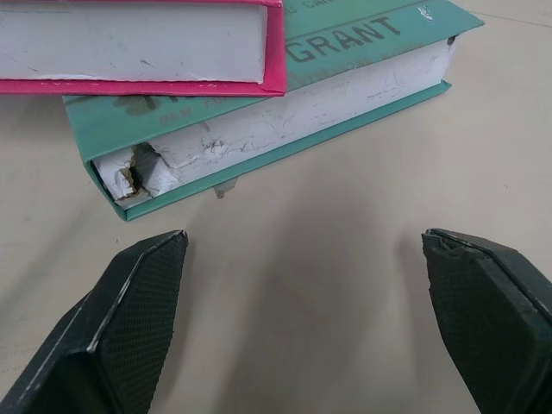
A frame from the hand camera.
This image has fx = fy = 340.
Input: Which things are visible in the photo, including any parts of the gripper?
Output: Two books, two black gripper fingers, and a pale surface.
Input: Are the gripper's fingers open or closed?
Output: The gripper's fingers are open.
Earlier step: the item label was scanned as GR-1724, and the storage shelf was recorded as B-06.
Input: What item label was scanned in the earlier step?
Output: The item label scanned was GR-1724.
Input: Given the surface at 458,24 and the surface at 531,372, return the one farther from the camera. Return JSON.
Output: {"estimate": "surface at 458,24"}
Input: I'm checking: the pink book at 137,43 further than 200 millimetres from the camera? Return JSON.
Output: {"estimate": false}
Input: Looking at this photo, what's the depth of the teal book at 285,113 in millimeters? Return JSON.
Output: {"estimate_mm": 129}
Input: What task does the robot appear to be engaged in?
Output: The gripper appears to be approaching the books in order to handle them.
